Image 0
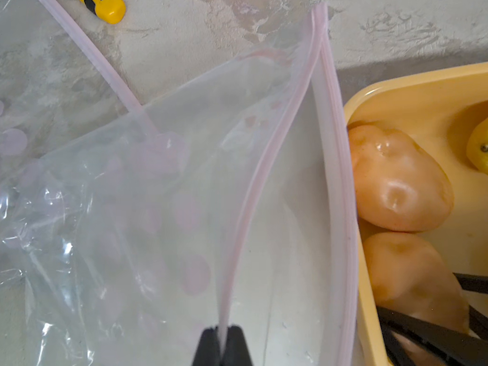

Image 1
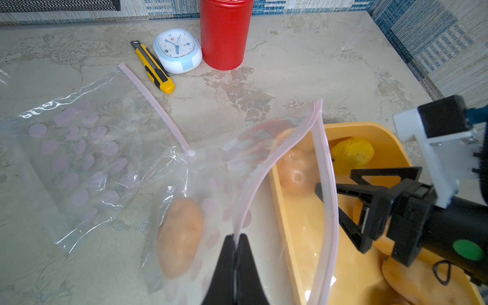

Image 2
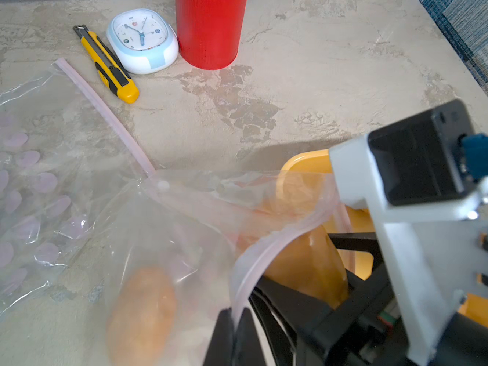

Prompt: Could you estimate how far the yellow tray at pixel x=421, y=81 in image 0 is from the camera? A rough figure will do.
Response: 24 cm.

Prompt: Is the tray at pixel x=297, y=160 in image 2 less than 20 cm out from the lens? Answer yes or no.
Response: No

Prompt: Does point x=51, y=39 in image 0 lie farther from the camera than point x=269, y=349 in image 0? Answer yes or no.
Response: Yes

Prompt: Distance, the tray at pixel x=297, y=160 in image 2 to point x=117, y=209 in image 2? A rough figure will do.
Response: Best guess: 23 cm.

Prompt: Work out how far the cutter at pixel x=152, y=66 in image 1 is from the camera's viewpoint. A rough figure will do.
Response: The depth is 37 cm.

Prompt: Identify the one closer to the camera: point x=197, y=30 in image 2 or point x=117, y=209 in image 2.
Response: Point x=117, y=209 in image 2 sits closer.

